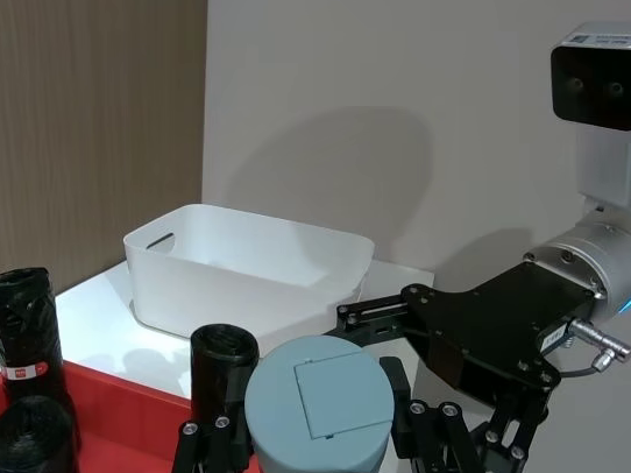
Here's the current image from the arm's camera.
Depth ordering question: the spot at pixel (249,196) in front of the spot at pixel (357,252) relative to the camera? No.
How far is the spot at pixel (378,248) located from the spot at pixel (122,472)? 58.0 cm or so.
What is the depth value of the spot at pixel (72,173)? It's 60.8 cm away.
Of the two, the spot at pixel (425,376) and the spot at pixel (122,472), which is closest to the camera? The spot at pixel (122,472) is the nearer one.
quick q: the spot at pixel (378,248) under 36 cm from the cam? No.
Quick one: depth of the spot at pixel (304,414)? Somewhere near 15.6 cm.
